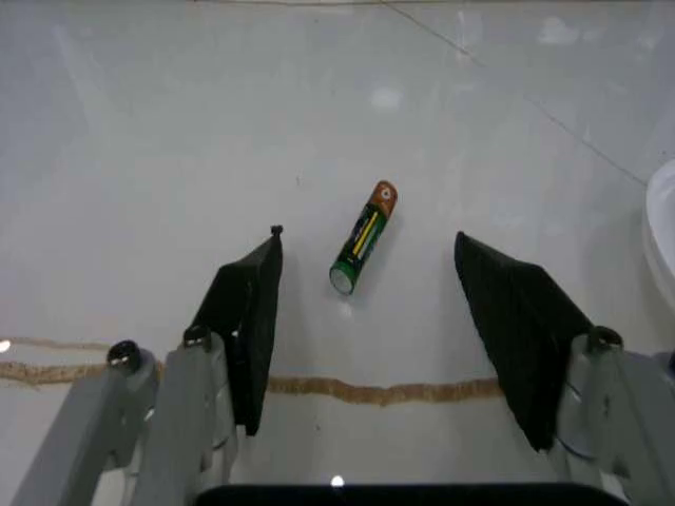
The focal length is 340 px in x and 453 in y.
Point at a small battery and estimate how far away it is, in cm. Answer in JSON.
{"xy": [362, 250], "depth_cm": 11.7}
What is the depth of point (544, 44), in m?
0.214
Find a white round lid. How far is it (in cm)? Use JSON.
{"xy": [662, 233], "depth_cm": 12.0}
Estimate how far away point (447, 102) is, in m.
0.178
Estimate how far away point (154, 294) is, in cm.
11.6
